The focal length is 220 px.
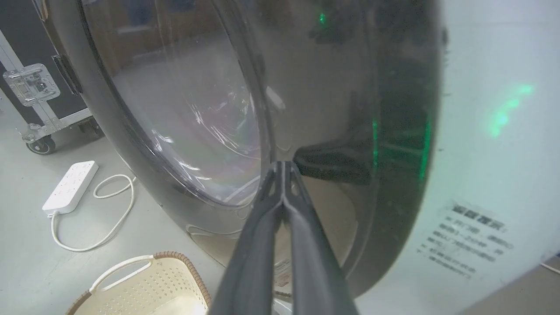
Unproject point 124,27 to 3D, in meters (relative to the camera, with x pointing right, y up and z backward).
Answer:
(-0.214, 0.179, -0.287)

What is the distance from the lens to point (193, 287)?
45.8 cm

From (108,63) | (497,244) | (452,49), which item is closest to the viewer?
(452,49)

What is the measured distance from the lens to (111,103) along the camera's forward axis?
12.87 inches

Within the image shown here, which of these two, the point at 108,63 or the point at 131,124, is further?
the point at 131,124

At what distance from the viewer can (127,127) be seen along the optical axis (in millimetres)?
341

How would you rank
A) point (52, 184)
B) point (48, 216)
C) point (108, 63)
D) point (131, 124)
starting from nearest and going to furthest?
point (108, 63)
point (131, 124)
point (48, 216)
point (52, 184)

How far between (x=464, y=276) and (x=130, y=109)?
16.84 inches

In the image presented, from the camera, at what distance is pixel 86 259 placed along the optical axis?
22.55 inches

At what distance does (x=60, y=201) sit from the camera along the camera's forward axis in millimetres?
696

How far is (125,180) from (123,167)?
8.8cm

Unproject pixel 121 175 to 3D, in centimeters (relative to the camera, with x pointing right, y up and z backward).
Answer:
(-60.3, -7.5, -80.8)

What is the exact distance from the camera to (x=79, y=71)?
12.12 inches

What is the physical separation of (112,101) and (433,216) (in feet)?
1.373

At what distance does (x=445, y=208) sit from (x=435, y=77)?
2.49 inches

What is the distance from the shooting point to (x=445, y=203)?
99 mm

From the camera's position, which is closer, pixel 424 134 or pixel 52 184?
pixel 424 134

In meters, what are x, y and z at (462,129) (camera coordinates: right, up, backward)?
(0.072, 0.010, -0.081)

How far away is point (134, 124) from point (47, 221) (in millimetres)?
684

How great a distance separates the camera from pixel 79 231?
64.1cm

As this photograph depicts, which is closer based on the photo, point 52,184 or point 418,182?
point 418,182

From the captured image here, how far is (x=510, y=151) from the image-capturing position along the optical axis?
74mm

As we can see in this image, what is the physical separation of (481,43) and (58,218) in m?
1.036
